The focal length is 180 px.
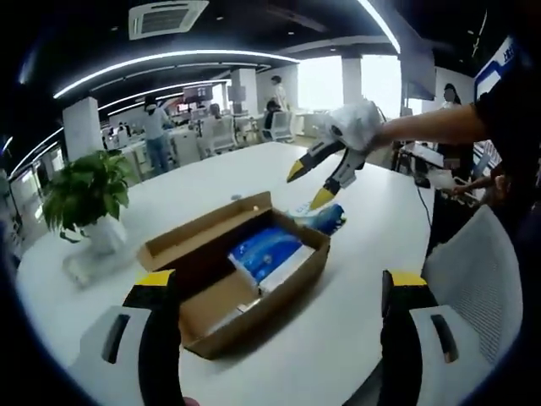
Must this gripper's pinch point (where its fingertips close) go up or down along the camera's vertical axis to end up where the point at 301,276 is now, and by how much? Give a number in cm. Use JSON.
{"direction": "down", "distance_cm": 7.9}

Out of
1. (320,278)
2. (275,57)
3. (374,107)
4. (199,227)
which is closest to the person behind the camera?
(374,107)

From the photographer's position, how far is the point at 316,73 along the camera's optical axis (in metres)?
4.586

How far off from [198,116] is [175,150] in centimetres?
85.8

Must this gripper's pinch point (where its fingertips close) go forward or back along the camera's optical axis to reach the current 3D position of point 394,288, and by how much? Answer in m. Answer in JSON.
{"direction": "back", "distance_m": 0.053}

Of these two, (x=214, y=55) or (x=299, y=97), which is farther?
(x=299, y=97)

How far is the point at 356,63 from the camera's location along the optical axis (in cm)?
365.7

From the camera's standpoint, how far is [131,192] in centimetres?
71.7

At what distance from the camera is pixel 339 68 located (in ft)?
13.267

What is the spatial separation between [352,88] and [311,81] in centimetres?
139.8

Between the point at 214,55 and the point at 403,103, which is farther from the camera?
the point at 214,55

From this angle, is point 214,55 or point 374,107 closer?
point 374,107

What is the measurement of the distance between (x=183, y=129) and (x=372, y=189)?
3.492 meters

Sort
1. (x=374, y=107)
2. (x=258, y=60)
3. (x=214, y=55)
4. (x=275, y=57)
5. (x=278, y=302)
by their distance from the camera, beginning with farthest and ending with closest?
(x=258, y=60)
(x=275, y=57)
(x=214, y=55)
(x=278, y=302)
(x=374, y=107)

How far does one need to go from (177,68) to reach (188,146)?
327.6cm

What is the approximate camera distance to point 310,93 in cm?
502.6

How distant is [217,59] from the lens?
4.086m

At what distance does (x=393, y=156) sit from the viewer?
39.64 inches

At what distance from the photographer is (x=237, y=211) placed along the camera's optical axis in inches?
20.24

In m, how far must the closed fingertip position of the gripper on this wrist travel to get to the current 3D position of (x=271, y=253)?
0.213

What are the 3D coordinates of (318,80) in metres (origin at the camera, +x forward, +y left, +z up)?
(4.680, -1.250, 3.594)

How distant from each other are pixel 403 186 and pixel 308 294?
0.654 metres

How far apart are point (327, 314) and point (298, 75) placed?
6.392 m

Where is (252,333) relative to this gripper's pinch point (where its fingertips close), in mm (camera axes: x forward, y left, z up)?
(105, 40, -176)

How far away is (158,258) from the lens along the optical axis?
32.0 centimetres

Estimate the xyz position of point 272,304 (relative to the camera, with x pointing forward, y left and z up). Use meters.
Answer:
(0.237, 0.009, -0.166)

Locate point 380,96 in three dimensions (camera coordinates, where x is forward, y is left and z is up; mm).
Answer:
(3652, -2725, 2653)
